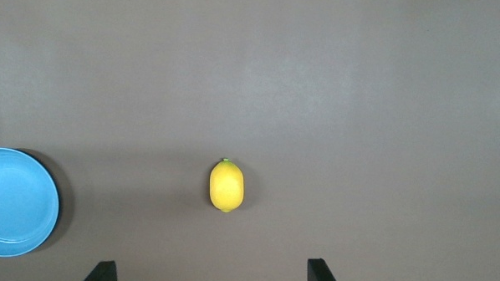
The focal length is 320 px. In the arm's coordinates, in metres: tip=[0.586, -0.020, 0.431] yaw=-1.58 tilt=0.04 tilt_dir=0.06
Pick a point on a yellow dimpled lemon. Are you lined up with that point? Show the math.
Yellow dimpled lemon: pixel (226, 176)
Going straight down, the gripper lands at: (226, 163)
Error right in the image ≈ -0.001 m
Error up in the image ≈ -0.019 m
Image right, in the arm's axes = (cos(yaw), sin(yaw)) = (cos(-1.58), sin(-1.58)) = (-0.009, -1.000)
Image up, in the arm's axes = (-sin(yaw), cos(yaw)) = (1.000, -0.009)
Move = error right * image right + error up * image up = -0.001 * (-0.009, -1.000) + (-0.019) * (1.000, -0.009) = (-0.019, 0.001) m
Goal = tip + move = (0.586, -0.020) + (-0.019, 0.001) = (0.567, -0.019) m
Distance to move = sqrt((-0.019)^2 + 0.001^2) = 0.019 m
Lined up (within 0.02 m)? 0.019 < 0.02, so yes
